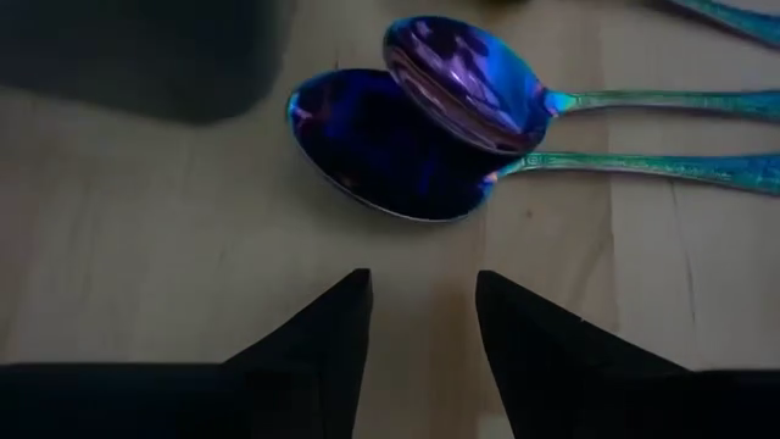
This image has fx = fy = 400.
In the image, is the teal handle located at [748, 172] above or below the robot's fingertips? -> Above
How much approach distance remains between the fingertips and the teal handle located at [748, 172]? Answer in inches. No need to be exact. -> 2in
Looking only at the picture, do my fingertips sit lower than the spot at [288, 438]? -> No
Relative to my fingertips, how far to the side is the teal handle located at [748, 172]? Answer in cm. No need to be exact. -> Right: 12cm
